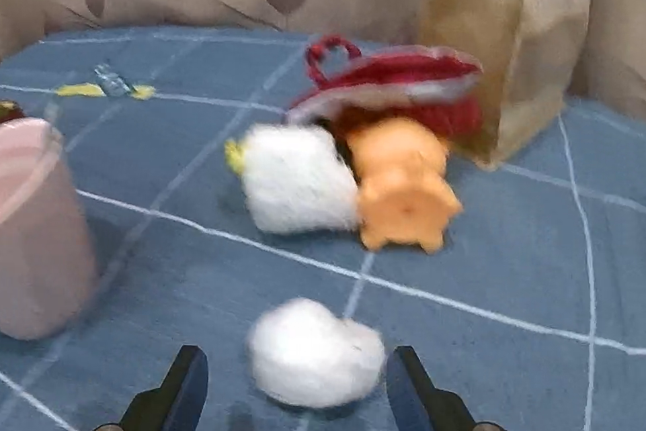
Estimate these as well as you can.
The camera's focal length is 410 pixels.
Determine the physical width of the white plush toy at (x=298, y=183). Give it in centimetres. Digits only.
5.3

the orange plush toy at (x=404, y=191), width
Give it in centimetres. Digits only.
4.2

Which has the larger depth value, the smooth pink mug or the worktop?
worktop

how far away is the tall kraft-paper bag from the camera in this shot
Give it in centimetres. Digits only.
16.9

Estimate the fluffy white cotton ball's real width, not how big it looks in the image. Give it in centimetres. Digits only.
5.1

